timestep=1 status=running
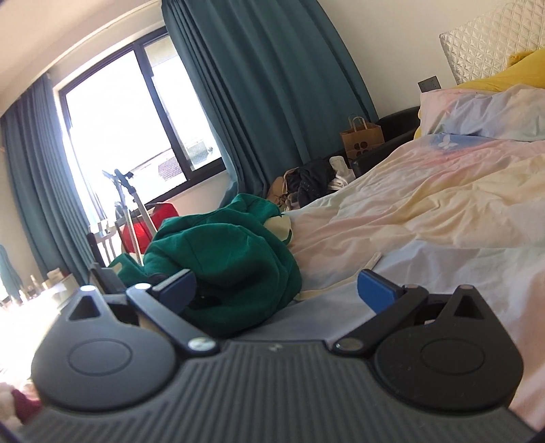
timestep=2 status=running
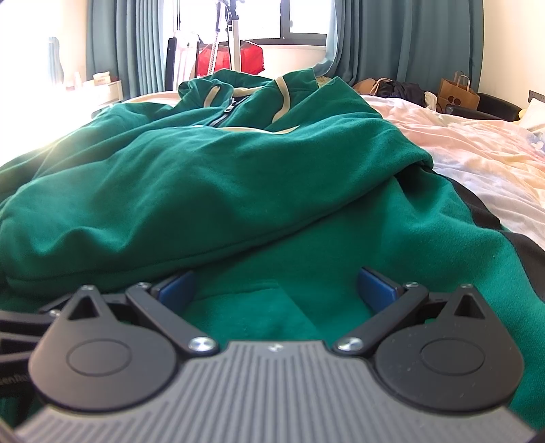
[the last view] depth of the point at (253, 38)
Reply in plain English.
Its depth is about 1.54 meters.
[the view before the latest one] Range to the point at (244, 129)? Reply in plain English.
The point at (244, 129) sits about 1.69 meters away.
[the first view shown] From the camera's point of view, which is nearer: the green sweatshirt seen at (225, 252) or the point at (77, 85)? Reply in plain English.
The green sweatshirt seen at (225, 252), by the look of it.
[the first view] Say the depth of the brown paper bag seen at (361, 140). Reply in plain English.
1.61 meters or so.
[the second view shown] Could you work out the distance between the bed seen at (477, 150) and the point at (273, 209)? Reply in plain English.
Around 0.48 meters, point to point.
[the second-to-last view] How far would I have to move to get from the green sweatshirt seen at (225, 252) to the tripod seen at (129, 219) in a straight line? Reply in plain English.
Just about 1.05 meters.
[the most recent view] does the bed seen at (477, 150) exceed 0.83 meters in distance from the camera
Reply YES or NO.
NO
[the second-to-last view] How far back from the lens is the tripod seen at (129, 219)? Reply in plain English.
1.15 meters, roughly.
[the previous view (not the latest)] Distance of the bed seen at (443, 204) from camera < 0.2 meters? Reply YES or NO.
NO
